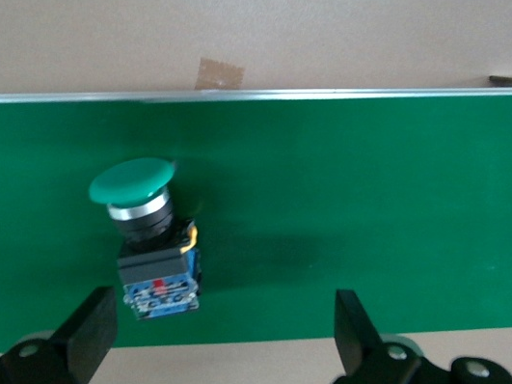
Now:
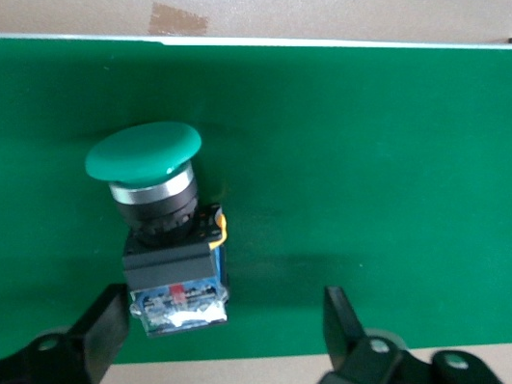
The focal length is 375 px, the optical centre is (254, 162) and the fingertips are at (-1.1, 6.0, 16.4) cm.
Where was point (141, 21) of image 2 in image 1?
[191, 72]
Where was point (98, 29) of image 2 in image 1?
[158, 79]
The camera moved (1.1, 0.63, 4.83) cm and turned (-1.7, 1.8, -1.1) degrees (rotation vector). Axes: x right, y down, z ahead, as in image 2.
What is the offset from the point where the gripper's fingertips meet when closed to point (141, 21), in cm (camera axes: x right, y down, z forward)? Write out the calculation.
In image 1: (191, 72)
Lens distortion: small
Without the rotation = (191, 72) rotated by (1.7, -1.8, 1.1) degrees = (180, 58)
Parallax in x = 180 − 141 = 39 px
Pixels from centre = 180 − 254 = -74 px
Depth = (focal length × move right − pixels from centre × move ahead) ÷ parallax = (375 × 1.1 − (-74) × 4.83) ÷ 39 = (412.5 − (-357.42)) ÷ 39 = 769.92 ÷ 39 = 19.7 cm
Right of the camera = (x − centre x) × depth ÷ focal length = (141 − 254) × 19.7 ÷ 375 = -5.9 cm
Down from the camera = (y − centre y) × depth ÷ focal length = (21 − 162) × 19.7 ÷ 375 = -7.4 cm
Offset = (right, down, depth) − fingertips = (-5.9, -7.4, 19.7) − (-1.1, 6.0, 16.4) = (-4.8, -13.4, 3.3) cm
If I closed now, would that point be between the fingertips? no
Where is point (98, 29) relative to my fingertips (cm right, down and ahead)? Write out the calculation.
In image 1: (158, 79)
Lens distortion: small
Without the rotation = (158, 79) rotated by (1.7, -1.8, 1.1) degrees = (146, 65)
Parallax in x = 146 − 98 = 48 px
Pixels from centre = 146 − 254 = -108 px
Depth = (focal length × move right − pixels from centre × move ahead) ÷ parallax = (375 × 1.1 − (-108) × 4.83) ÷ 48 = (412.5 − (-521.64)) ÷ 48 = 934.14 ÷ 48 = 19.5 cm
Right of the camera = (x − centre x) × depth ÷ focal length = (98 − 254) × 19.5 ÷ 375 = -8.1 cm
Down from the camera = (y − centre y) × depth ÷ focal length = (29 − 162) × 19.5 ÷ 375 = -6.9 cm
Offset = (right, down, depth) − fingertips = (-8.1, -6.9, 19.5) − (-1.1, 6.0, 16.4) = (-7.0, -12.9, 3.1) cm
If I closed now, would that point be between the fingertips? no
